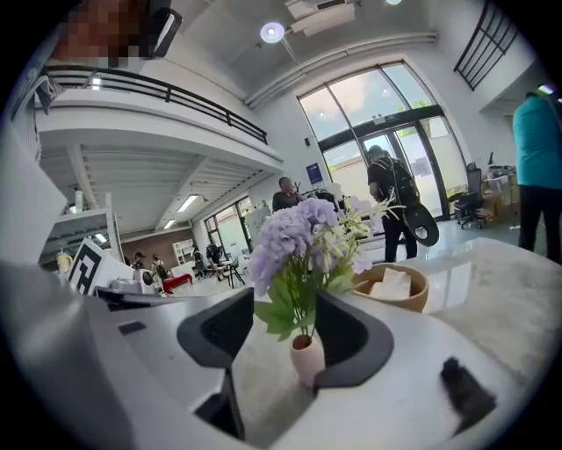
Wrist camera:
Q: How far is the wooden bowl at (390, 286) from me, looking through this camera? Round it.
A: 0.3 metres.
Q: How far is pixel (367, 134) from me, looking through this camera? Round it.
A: 2.5 metres.
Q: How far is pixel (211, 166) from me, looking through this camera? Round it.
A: 2.6 metres.
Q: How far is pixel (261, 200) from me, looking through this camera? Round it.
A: 3.9 metres.
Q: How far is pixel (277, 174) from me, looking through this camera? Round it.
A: 3.5 metres.
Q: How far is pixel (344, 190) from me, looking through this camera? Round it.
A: 3.1 metres.
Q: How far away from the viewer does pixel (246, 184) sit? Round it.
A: 4.0 metres.
